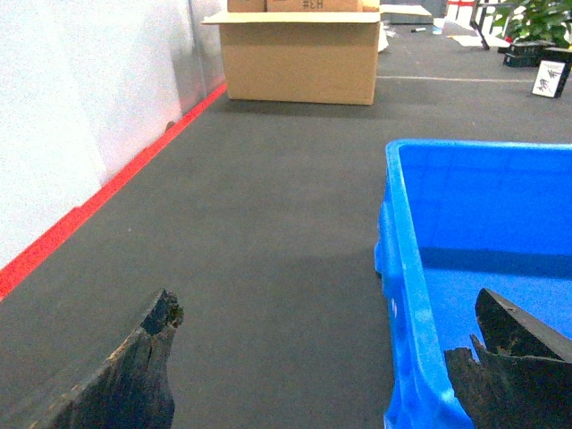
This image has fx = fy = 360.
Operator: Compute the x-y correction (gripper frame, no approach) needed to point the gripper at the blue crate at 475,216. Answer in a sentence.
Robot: The alignment correction needed for the blue crate at 475,216 in the gripper frame is 232 millimetres right and 167 millimetres down.
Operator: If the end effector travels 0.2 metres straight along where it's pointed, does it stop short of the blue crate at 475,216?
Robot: yes
